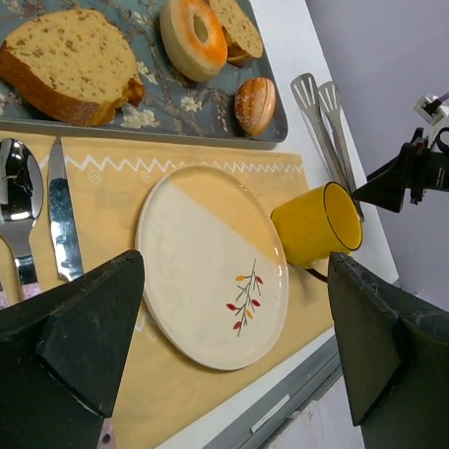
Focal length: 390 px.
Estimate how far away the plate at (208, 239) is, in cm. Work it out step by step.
Real span: about 20.3 cm
Edges: (197, 166), (229, 369)
Span in pixels = sqrt((229 - 197)^2 + (369 - 166)^2) = 206 px
Depth = focal length * real span / span in pixels = 390 * 20.3 / 206 = 38.4 cm
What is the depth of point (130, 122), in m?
0.36
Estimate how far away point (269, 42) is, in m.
0.64
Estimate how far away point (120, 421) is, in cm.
27.4
